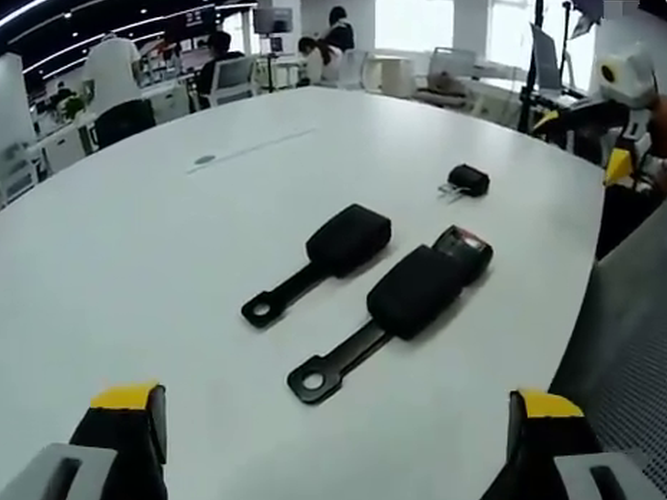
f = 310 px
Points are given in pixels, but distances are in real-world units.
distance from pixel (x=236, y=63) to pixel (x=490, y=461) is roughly 2.4 m
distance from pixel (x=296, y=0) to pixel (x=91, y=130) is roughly 4.8 m
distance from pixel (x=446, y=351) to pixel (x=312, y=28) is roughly 6.3 m
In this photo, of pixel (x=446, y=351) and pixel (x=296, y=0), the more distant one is pixel (x=296, y=0).
